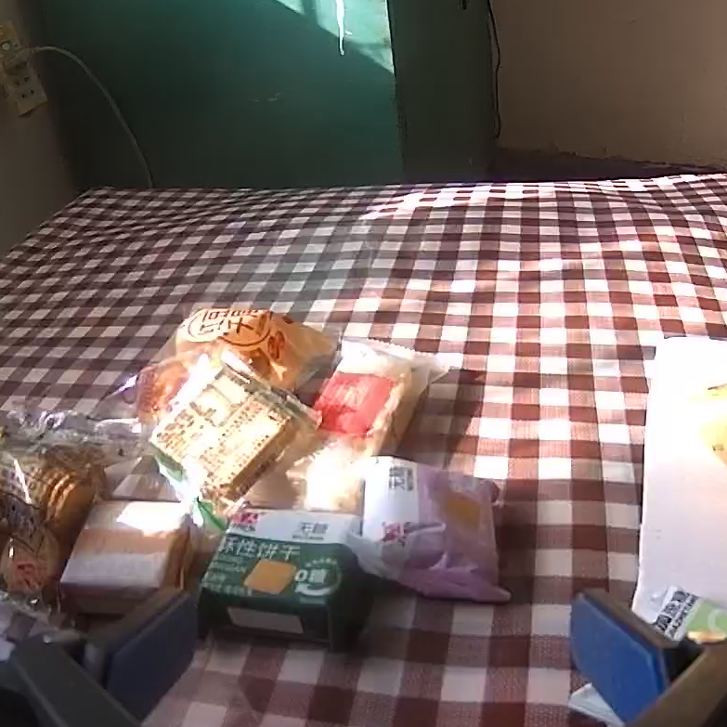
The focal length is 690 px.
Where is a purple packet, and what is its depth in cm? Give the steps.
Position in the image: (427, 522)
Edges: (363, 522), (495, 534)
Span in pixels = √((495 − 363)² + (534 − 522)²) = 133 px
Physical span ≈ 5.0 cm
Distance from the camera = focal length × physical span ÷ span in pixels = 690 × 5.0 ÷ 133 = 25.9 cm
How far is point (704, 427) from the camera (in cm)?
30.1
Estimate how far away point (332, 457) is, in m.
0.29
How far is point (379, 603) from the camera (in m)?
0.26
